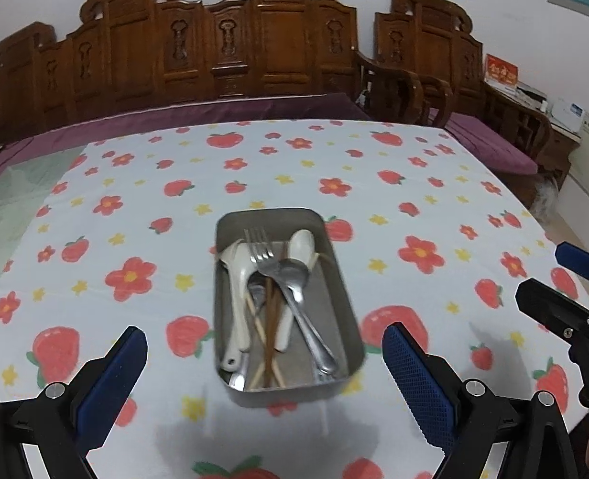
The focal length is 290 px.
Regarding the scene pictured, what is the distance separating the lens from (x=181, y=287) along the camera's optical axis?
32.0 centimetres

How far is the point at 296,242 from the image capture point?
1.179 feet

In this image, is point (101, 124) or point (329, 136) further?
point (101, 124)

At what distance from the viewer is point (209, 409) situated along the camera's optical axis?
22.3 centimetres

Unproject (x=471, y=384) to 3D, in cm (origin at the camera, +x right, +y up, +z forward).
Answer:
(5.5, -4.3, 7.0)

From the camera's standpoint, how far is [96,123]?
1027 millimetres

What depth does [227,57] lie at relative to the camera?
3.615 ft

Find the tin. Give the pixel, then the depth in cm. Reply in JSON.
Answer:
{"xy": [333, 302], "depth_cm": 31.1}

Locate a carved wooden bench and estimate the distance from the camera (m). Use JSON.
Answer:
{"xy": [228, 44], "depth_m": 1.072}

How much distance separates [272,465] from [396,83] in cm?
107.7

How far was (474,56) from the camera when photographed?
119.9 centimetres

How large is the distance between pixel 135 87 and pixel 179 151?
2.871ft

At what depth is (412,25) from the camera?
3.640ft

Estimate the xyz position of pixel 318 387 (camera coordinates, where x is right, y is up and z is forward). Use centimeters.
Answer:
(2.1, -11.5, 20.8)

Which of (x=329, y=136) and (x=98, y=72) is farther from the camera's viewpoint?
(x=98, y=72)

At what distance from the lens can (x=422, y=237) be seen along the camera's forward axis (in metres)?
0.410

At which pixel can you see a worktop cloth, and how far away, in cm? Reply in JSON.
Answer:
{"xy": [266, 168], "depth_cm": 51.7}

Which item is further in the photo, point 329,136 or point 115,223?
point 329,136

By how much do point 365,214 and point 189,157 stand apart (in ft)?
1.165

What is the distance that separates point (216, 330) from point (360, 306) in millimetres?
162
